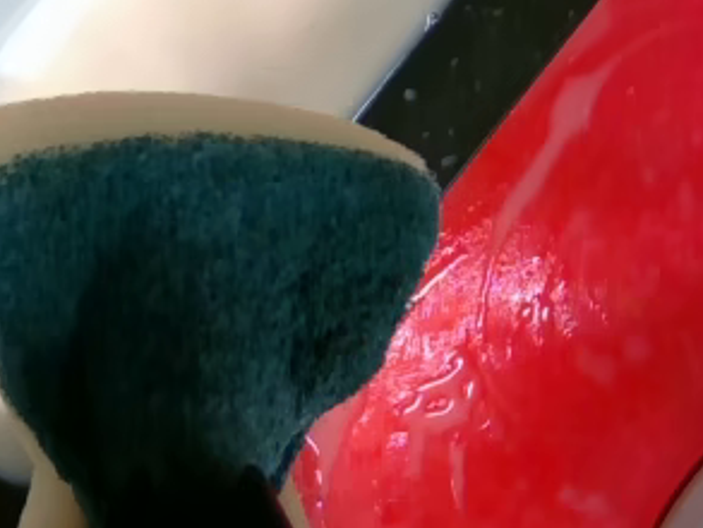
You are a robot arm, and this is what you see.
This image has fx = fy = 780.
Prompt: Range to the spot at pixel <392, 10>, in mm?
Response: 203 mm

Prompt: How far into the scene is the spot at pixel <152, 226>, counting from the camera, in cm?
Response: 7.9 cm

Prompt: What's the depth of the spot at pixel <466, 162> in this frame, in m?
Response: 0.232 m

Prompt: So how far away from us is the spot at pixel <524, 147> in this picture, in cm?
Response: 24.6 cm

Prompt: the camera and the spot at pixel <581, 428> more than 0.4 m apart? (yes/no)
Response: no

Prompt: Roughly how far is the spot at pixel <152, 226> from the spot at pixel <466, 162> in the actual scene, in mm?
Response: 163 mm

